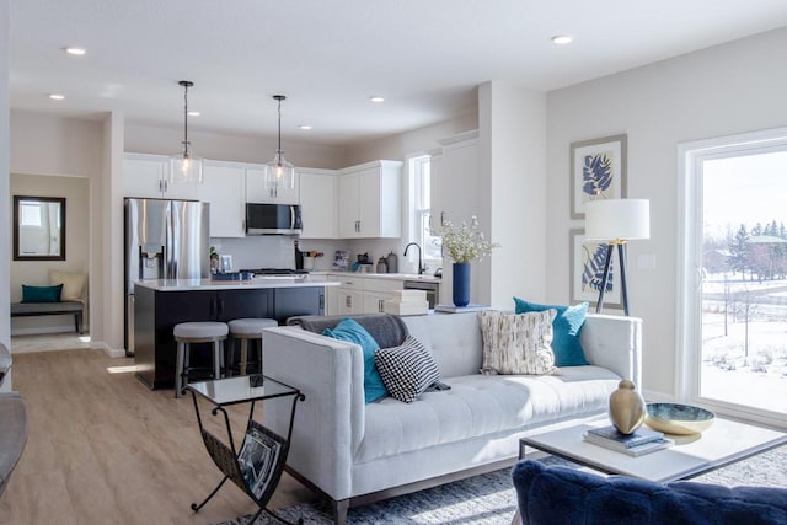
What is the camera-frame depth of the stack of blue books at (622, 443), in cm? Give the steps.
Edge pixels: (583, 439), (672, 443)
Real size across the line of sight: about 34.1 cm
Apparent size = sqrt((672 - 583)^2 + (443 - 439)^2) = 89 px
Focal length: about 620 px
Distance from the camera = focal length * real size / apparent size = 620 * 34.1 / 89 = 237.6 cm
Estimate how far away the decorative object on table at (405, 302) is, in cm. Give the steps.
Edge pixels: (382, 304), (429, 304)
Real size across the line of sight: about 28.2 cm
Apparent size = 429 - 382 = 47 px
Distance from the camera = focal length * real size / apparent size = 620 * 28.2 / 47 = 372.0 cm
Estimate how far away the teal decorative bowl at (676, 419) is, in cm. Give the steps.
Edge pixels: (646, 414), (712, 423)
Real size across the line of sight: about 28.2 cm
Apparent size = sqrt((712 - 646)^2 + (423 - 414)^2) = 67 px
Distance from the camera = focal length * real size / apparent size = 620 * 28.2 / 67 = 261.0 cm
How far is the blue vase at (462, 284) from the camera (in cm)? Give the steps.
Edge pixels: (461, 262), (461, 307)
Real size across the line of sight: about 29.1 cm
Apparent size = 307 - 262 = 45 px
Distance from the camera = focal length * real size / apparent size = 620 * 29.1 / 45 = 400.9 cm
